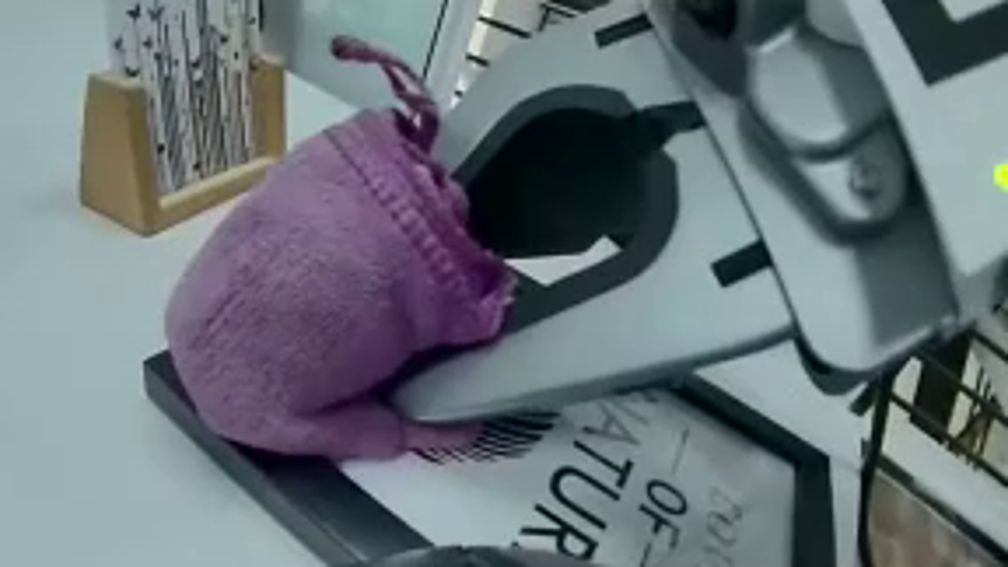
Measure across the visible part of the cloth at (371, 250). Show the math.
True size ~ 7.1 cm
Opposite edges: (202, 247), (496, 253)
Apparent size = sqrt((496 - 202)**2 + (253 - 247)**2) = 294 px
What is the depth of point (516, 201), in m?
0.156
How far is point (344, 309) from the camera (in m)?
0.117
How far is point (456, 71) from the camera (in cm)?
221.3
